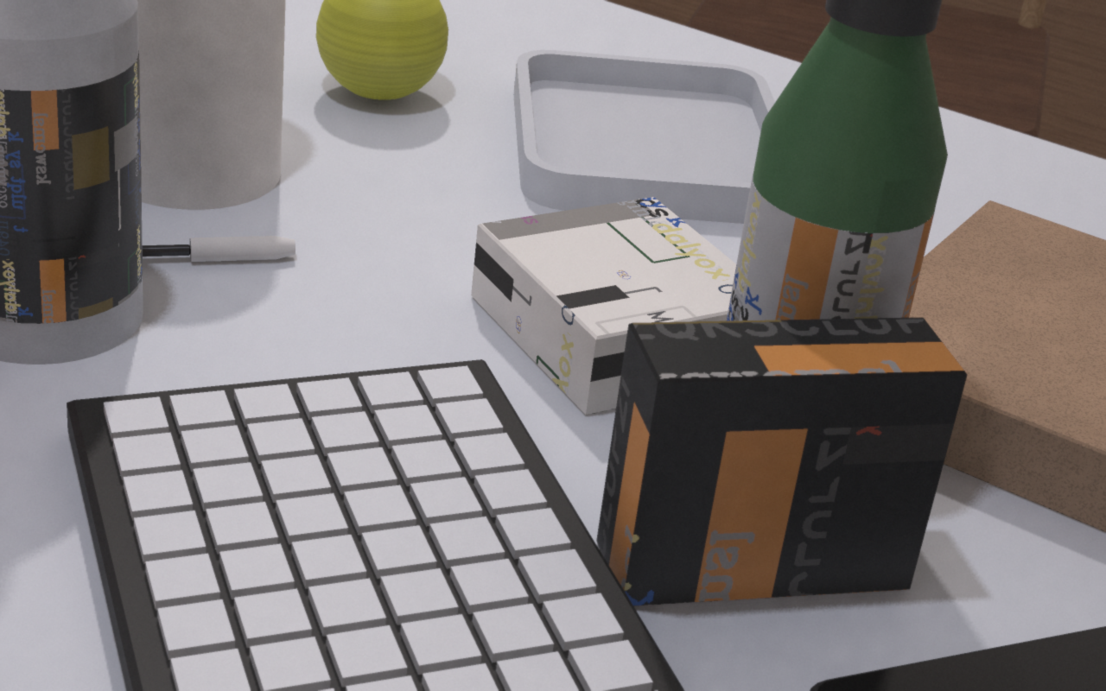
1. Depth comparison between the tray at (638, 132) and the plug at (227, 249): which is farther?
tray
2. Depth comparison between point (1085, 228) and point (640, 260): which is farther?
point (1085, 228)
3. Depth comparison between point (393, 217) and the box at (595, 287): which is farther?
point (393, 217)
